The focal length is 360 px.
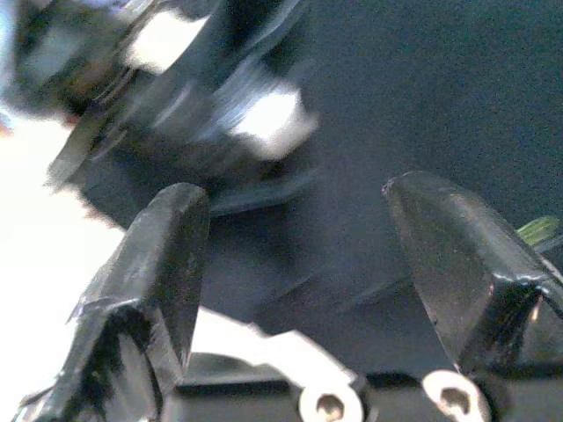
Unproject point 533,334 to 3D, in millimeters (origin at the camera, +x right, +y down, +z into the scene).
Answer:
(41, 21, 57)

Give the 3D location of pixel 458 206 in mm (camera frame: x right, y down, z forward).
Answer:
(36, 0, 72)

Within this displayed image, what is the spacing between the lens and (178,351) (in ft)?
0.21

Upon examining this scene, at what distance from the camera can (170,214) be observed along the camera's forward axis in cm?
7.4

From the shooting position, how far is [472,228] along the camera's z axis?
66 mm

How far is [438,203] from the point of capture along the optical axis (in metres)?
0.08

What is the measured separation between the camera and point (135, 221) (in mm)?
72

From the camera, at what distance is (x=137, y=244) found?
0.07 metres

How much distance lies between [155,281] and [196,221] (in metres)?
0.02

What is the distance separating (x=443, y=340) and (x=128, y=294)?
63 millimetres

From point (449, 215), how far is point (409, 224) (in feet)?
0.05

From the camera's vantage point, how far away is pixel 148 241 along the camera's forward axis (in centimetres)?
6.6

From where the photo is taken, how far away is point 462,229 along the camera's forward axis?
0.221 ft

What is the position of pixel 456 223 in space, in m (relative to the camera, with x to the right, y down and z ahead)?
(0.034, 0.003, 0.069)

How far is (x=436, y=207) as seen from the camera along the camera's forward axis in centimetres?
7.6

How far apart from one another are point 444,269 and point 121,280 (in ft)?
0.20
